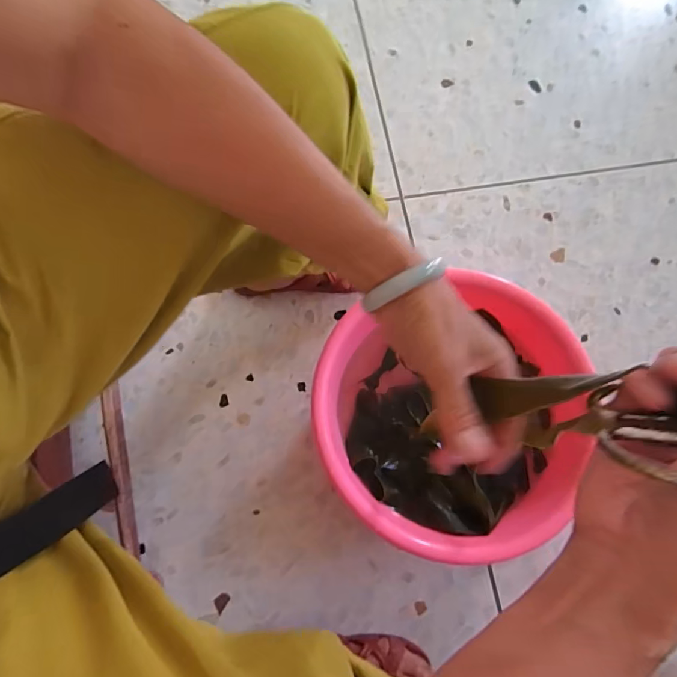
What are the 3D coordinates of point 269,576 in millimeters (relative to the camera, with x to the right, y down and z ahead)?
(-96, 331, 630)

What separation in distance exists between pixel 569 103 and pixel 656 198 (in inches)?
9.49

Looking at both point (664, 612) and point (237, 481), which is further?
point (237, 481)

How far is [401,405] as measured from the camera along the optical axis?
639 millimetres

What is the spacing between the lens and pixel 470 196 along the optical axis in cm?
80.2

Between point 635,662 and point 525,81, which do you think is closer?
point 635,662

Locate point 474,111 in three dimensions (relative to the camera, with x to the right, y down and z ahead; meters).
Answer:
(0.255, -0.426, 0.851)

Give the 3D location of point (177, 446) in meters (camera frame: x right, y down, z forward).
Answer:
(-0.243, 0.162, 0.681)

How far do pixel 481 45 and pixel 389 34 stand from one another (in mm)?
184

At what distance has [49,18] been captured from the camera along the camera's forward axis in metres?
0.19

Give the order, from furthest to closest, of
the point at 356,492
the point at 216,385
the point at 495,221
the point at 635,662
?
the point at 495,221 → the point at 216,385 → the point at 356,492 → the point at 635,662

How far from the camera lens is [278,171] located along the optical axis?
249mm

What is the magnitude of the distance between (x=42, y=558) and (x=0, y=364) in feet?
0.43

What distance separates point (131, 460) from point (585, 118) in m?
0.99

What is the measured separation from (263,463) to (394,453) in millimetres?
195

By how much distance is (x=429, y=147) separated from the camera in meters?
0.83

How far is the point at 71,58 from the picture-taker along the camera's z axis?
20.4 centimetres

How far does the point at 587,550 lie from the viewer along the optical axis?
198 mm

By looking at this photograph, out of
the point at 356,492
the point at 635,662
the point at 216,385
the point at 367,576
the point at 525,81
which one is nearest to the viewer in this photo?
the point at 635,662

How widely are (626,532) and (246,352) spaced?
602 millimetres

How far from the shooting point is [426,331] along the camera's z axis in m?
0.28

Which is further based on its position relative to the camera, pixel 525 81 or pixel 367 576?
pixel 525 81

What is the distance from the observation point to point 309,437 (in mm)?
684
